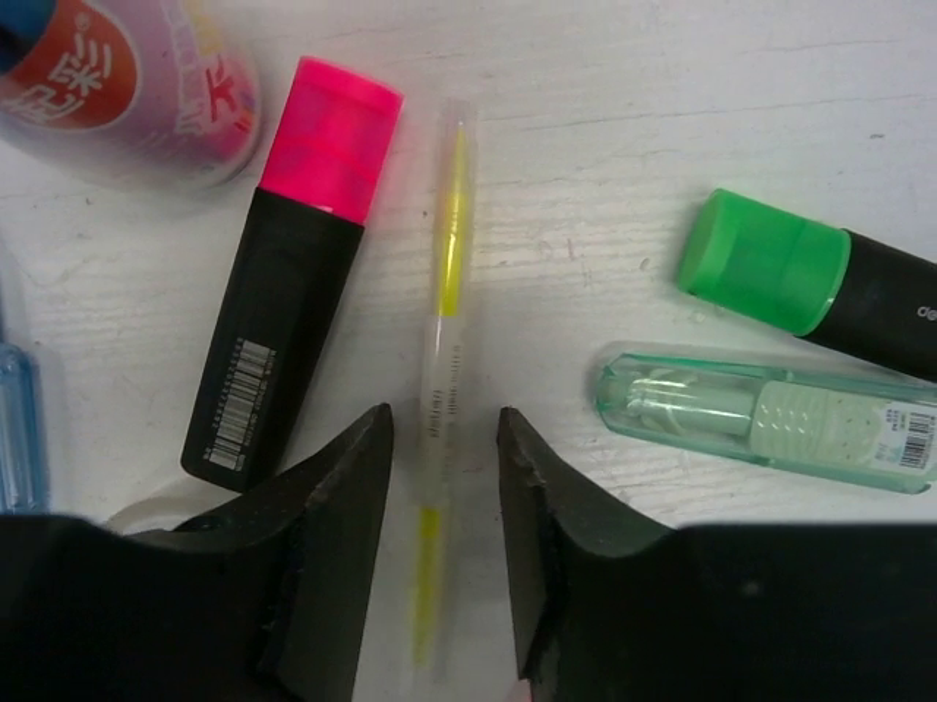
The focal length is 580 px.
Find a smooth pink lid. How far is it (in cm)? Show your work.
Pixel: (327, 160)
Opposite edges: (311, 205), (355, 74)
Size in pixels = √((355 − 311)² + (205 − 74)²) = 138 px
Actual size ≈ 3.1 cm
Depth = focal length × actual size ÷ size in pixels = 580 × 3.1 ÷ 138 = 13.0 cm
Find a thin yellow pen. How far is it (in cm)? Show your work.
Pixel: (457, 164)
Opposite edges: (421, 670), (462, 101)
Size in pixels = √((462 − 421)² + (670 − 101)²) = 570 px
Actual size ≈ 15.1 cm
Depth = focal length × actual size ÷ size in pixels = 580 × 15.1 ÷ 570 = 15.4 cm
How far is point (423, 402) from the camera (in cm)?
15.0
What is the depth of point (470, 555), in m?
0.153
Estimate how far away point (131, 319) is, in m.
0.150
